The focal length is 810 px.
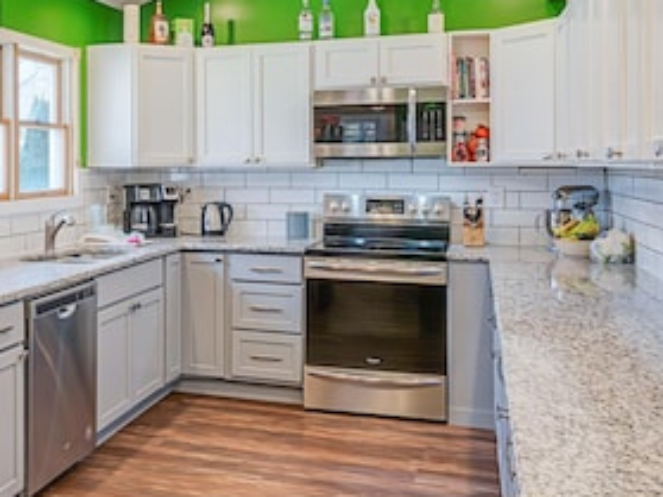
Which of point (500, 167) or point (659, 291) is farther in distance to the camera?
point (500, 167)

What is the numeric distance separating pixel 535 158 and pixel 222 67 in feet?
6.28

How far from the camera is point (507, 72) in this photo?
467cm

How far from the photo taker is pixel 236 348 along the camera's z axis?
15.7 feet

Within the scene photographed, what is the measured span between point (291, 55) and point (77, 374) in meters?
2.40

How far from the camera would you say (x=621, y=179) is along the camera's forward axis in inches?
179

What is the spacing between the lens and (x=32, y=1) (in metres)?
4.18

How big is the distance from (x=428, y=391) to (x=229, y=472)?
4.14ft

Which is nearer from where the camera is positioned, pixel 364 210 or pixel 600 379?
pixel 600 379

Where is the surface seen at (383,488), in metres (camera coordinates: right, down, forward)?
(0.20, 1.00, 3.67)

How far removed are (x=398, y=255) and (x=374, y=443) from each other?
3.31 feet

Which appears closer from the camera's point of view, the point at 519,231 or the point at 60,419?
the point at 60,419

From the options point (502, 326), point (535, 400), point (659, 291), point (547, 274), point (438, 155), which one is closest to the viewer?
point (535, 400)

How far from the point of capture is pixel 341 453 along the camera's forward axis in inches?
160

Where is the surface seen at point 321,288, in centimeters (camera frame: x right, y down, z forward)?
(-7, 22, 461)

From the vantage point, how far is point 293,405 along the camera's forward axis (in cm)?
478

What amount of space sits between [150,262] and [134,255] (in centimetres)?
22

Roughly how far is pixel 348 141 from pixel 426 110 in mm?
486

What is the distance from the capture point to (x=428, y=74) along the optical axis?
4810 mm

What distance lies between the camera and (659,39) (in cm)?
194

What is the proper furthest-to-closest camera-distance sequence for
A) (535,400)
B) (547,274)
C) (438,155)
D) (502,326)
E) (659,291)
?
1. (438,155)
2. (547,274)
3. (659,291)
4. (502,326)
5. (535,400)

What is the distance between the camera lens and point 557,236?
15.0 ft

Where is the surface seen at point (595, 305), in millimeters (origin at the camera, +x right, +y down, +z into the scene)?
(891, 183, 3063)
